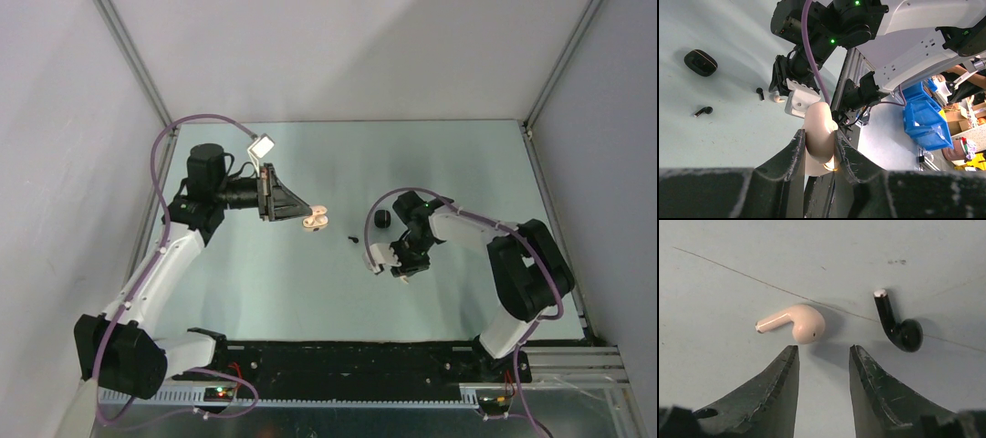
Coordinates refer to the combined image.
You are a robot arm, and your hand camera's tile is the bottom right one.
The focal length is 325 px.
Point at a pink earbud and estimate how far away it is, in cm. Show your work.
Position in the image: (808, 323)
Opposite edges: (770, 315), (825, 330)
Apparent size = √((825 − 770)² + (330 − 315)²) = 57 px
Physical size ≈ 2.6 cm
Distance from the camera = focal length × physical size ÷ apparent size = 325 × 2.6 ÷ 57 = 14.8 cm
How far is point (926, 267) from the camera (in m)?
0.139
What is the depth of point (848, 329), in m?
0.154
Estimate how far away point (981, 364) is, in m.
0.163
